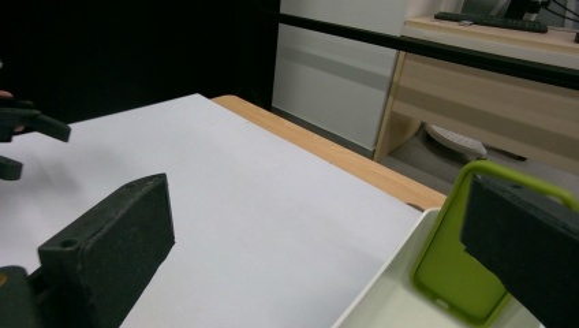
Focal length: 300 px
Input: I'd like the distance from the camera to the phone at pixel (456, 272). (in cm) No need to be exact.
Output: That's 27 cm.
Input: I'd like the distance from the camera to the spot at pixel (17, 243). (in cm) No need to be exact.
Output: That's 32 cm.
Input: I'd like the distance from the camera to the spot at pixel (391, 85). (in cm) No need to be exact.
Output: That's 143 cm.
Input: I'd like the distance from the camera to the spot at pixel (424, 30). (in cm) No need to be exact.
Output: That's 121 cm.
Input: I'd like the distance from the camera to the spot at pixel (477, 306). (in cm) No need to be exact.
Output: That's 27 cm.
Input: I'd like the distance from the camera to the spot at pixel (459, 26). (in cm) No need to be exact.
Output: That's 122 cm.
Input: Say how far the phone at pixel (456, 272) is from the spot at pixel (391, 85). (in cm) No need to be exact.
Output: My estimate is 130 cm.
Input: Report the depth value at the spot at pixel (358, 290). (in cm) No need to be exact.
Output: 30 cm, roughly.
